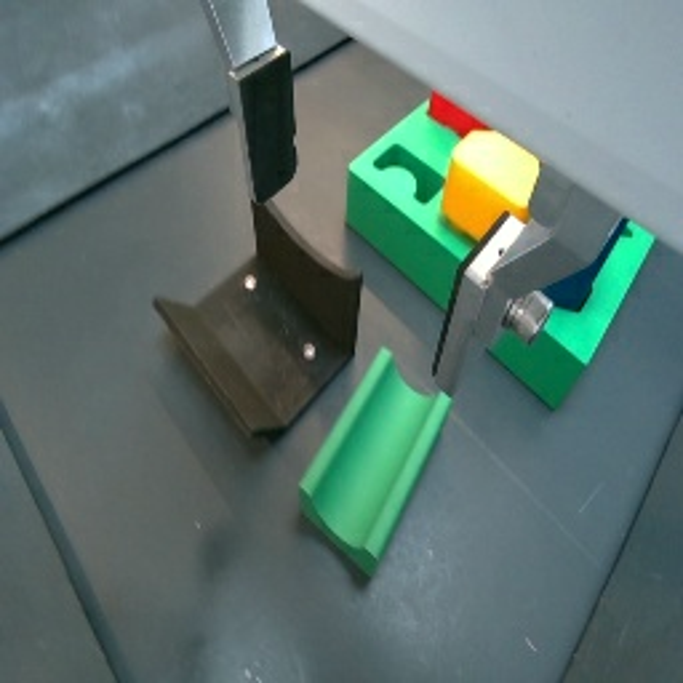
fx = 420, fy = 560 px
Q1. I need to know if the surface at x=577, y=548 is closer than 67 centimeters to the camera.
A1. yes

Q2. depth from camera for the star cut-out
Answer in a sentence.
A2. The camera can't see the star cut-out from here.

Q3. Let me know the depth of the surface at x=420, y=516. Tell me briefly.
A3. Somewhere near 28.7 centimeters.

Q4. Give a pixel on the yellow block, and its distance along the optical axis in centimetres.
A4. x=489, y=182, 29.6 centimeters

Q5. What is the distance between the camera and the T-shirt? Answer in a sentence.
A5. I can't see the T-shirt here.

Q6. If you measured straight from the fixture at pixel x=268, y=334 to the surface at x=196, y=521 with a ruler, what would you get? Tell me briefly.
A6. roughly 12.0 centimeters

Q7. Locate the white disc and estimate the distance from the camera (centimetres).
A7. I don't see any white disc in this image.

